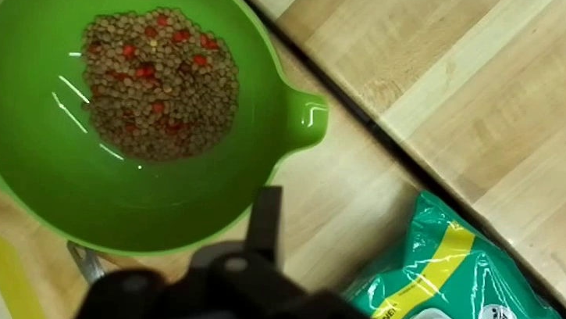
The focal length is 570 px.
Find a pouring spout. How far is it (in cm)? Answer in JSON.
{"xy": [307, 125], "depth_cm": 35.3}
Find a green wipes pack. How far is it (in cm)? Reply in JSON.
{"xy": [510, 278], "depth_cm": 43.3}
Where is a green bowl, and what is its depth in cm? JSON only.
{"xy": [27, 106], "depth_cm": 36.9}
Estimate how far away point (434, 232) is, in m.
0.421
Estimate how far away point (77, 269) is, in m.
0.461
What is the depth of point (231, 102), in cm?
41.3
